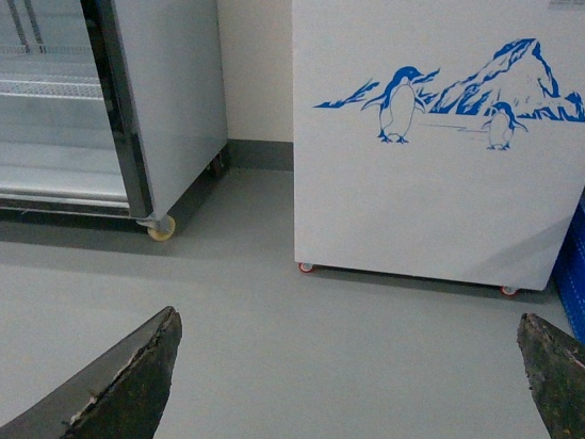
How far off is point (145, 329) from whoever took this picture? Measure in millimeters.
The camera is 88 mm from point (145, 329).
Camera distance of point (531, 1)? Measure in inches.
Close to 22.7 in.
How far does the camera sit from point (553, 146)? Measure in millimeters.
It's roughly 655 mm from the lens.
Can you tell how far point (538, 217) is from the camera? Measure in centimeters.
It's 71.6 cm away.
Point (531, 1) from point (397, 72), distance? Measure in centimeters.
Straight line: 19.7 cm.
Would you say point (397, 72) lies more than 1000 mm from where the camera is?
No.
